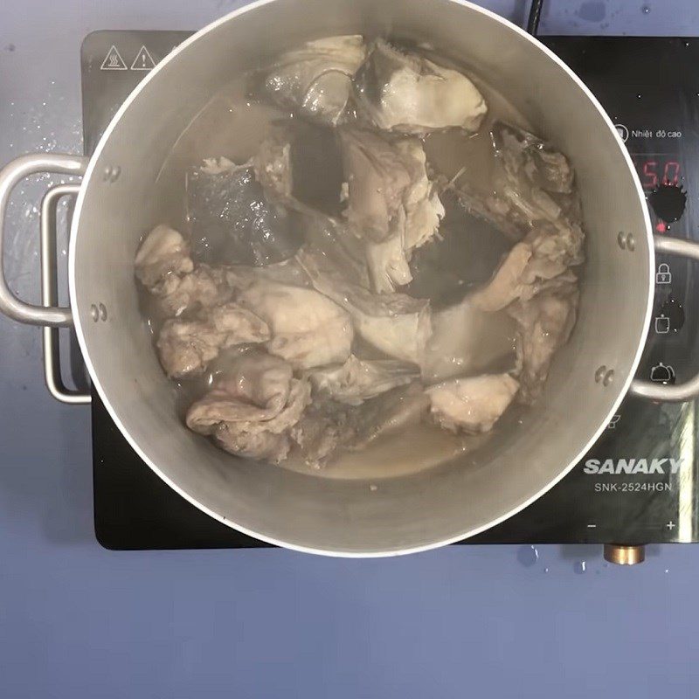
The estimated distance from the boiled fish piece near (414, 93) to the red digital display near (657, 171) is 14 cm.
The z-distance from the camera to the boiled fish piece near (414, 93) is 60 cm.
Going straight from the cooked meat chunk near (389, 202) to the surface at (652, 583) covers 28 cm.
The estimated depth of the cooked meat chunk near (389, 202) from the camera is 61 cm.
From the viewpoint of this photo, the surface at (652, 583) is 67 cm away.
The surface at (643, 592) lies at roughly 67 cm from the camera.
The distance between the lens and the red digital display is 61 cm.
